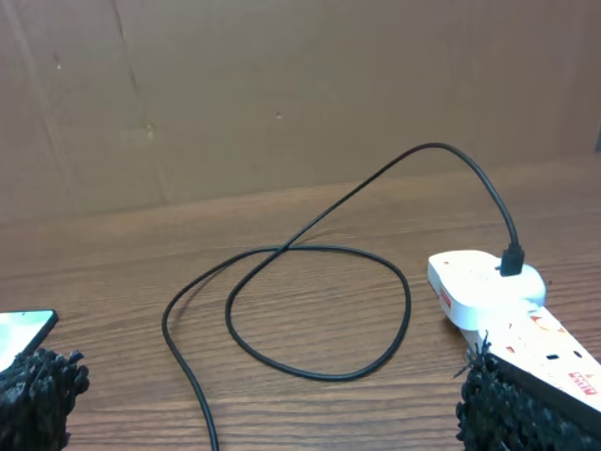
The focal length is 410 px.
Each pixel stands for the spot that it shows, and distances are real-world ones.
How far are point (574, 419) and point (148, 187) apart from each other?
633 mm

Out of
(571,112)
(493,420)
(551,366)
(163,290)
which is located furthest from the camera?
(571,112)

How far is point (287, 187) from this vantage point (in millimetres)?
640

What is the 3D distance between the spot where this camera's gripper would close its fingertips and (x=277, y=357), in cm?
25.7

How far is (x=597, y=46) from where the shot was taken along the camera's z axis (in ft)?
1.883

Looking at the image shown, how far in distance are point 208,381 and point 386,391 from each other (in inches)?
5.47

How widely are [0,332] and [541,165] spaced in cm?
72.0

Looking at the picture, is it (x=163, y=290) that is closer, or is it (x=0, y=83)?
(x=163, y=290)

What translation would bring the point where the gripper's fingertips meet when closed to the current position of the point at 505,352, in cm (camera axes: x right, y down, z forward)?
(15.0, 5.5, 19.9)

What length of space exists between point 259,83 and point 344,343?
0.382m

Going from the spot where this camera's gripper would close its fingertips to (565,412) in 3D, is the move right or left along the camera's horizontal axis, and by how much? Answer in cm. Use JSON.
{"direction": "right", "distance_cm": 5.0}

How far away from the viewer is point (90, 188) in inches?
24.42

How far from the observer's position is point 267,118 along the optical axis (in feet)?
1.931

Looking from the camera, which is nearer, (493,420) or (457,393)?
(493,420)

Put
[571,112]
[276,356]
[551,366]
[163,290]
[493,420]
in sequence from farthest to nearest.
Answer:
[571,112]
[163,290]
[276,356]
[551,366]
[493,420]

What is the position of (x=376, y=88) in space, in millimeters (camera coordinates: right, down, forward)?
(106, -193, 579)

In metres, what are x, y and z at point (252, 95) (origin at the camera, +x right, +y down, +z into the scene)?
(-0.069, -0.184, 0.573)

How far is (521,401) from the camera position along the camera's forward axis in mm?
78

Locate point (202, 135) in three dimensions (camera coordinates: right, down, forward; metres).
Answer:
(-0.147, -0.133, 0.594)

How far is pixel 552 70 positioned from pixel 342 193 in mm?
335

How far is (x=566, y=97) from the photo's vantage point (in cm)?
60.4

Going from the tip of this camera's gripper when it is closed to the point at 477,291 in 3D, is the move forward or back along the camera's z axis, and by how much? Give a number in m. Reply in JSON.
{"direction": "forward", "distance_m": 0.215}

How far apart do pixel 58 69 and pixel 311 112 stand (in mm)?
359

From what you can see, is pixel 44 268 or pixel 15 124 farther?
pixel 15 124

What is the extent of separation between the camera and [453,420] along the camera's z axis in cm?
28.0

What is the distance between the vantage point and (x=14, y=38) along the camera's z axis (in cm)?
51.7

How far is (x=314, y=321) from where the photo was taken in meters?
0.374
